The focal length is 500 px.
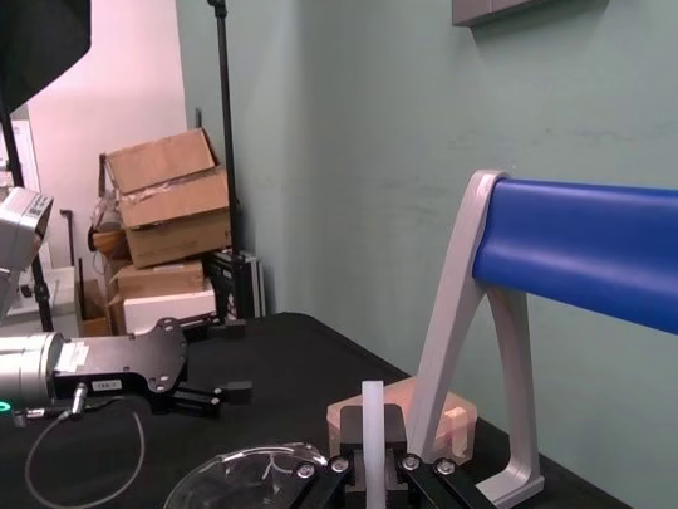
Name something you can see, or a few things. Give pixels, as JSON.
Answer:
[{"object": "stirring rod", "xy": [371, 431]}]

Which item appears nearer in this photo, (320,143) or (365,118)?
(365,118)

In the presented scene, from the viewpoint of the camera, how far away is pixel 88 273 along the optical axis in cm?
251.1

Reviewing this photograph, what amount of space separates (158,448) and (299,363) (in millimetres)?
234

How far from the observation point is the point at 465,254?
1.080ft

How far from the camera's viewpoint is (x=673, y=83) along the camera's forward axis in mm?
570

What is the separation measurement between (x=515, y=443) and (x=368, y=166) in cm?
82.3

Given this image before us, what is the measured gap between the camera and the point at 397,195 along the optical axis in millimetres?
1075

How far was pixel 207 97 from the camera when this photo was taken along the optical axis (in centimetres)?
222.4

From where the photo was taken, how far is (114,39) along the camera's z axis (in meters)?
2.380

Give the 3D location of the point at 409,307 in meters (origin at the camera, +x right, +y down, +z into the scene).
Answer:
(0.156, 0.116, 1.094)

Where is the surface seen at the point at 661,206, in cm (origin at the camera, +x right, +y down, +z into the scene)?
(16.0, -2.4, 24.3)

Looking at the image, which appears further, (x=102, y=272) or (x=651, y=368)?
(x=102, y=272)

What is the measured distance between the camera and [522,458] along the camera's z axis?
0.421 m

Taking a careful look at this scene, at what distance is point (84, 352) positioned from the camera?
39.8 centimetres

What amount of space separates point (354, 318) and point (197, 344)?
0.616 m

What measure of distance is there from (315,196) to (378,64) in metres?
0.455

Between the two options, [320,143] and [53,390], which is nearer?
[53,390]
